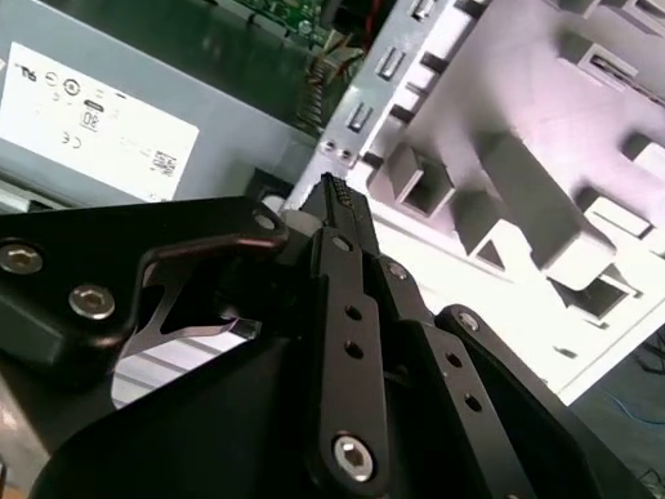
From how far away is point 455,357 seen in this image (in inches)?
3.94

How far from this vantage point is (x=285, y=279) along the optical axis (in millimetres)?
116

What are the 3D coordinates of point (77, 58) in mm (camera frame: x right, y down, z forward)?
(-99, -74, 190)

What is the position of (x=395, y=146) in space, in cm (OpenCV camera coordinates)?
(4.5, -7.5, 37.1)

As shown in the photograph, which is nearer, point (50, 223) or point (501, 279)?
point (50, 223)

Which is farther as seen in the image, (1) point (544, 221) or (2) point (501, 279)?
(2) point (501, 279)

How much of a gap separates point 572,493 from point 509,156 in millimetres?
291

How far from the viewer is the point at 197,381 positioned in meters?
0.07

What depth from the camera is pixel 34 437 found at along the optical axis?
64 millimetres

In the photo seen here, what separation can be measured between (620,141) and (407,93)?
152 mm

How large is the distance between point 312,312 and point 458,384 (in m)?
0.03

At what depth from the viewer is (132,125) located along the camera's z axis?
0.20 metres

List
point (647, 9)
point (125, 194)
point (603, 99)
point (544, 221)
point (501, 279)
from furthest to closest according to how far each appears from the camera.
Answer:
point (501, 279)
point (603, 99)
point (647, 9)
point (544, 221)
point (125, 194)

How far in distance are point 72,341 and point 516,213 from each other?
0.936 ft

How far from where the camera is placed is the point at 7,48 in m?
0.19

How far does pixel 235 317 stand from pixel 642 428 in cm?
210.1

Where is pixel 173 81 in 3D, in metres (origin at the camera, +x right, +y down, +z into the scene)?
(-0.063, -0.066, 0.196)

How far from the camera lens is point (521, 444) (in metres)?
0.10

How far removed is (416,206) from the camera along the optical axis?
1.155 ft

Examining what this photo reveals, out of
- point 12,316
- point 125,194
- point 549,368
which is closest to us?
point 12,316

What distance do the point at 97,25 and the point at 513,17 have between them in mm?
251

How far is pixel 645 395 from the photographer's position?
1.72 metres

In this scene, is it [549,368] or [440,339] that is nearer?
[440,339]
